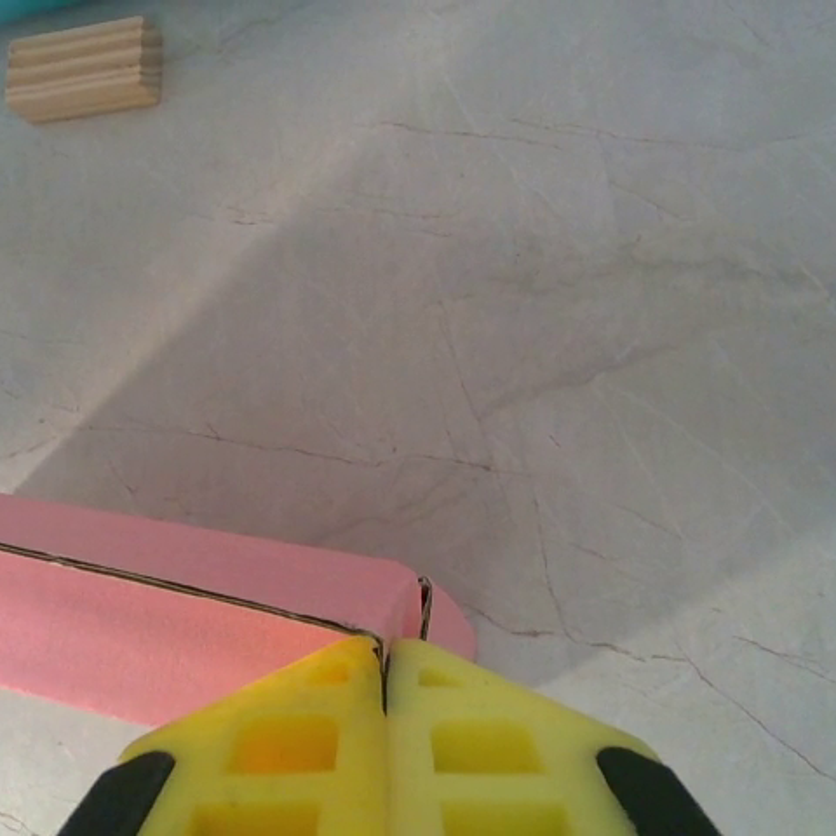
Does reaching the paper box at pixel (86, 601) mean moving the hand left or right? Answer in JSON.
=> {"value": "left"}
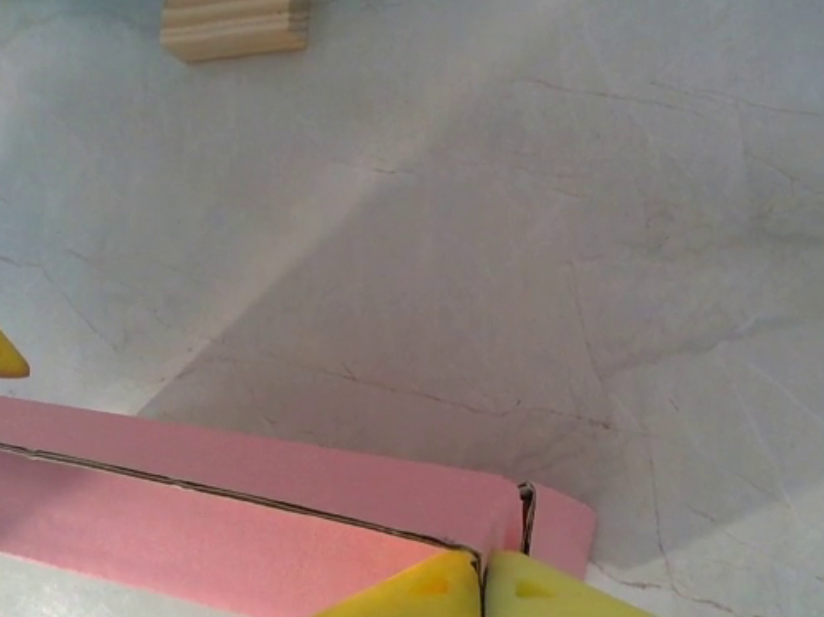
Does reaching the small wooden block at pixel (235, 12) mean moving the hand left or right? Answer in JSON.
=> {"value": "left"}
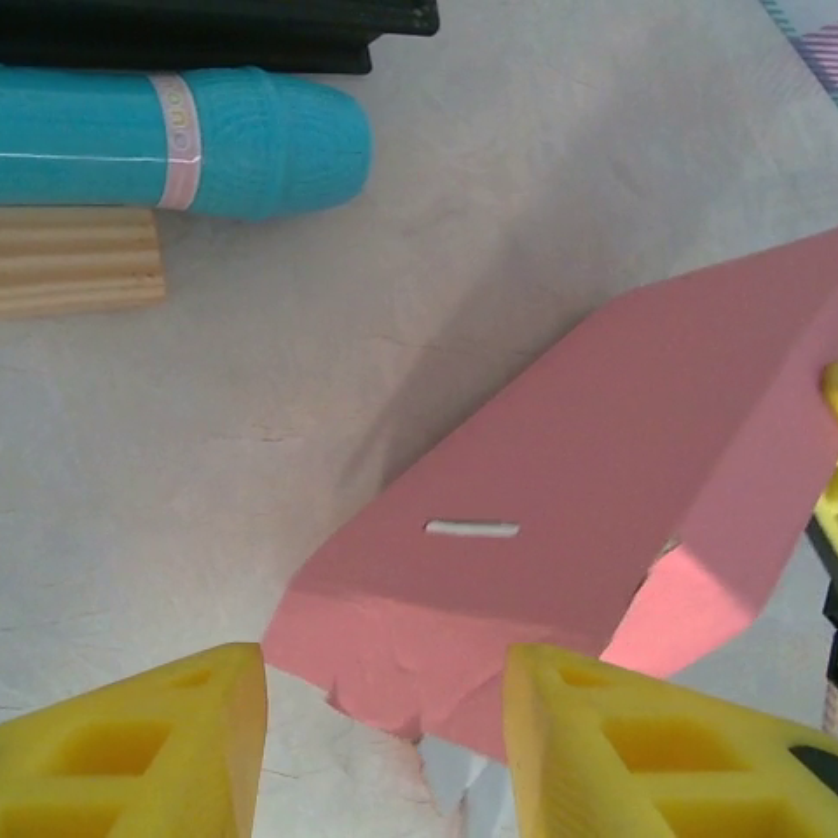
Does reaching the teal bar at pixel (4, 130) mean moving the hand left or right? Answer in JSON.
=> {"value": "left"}
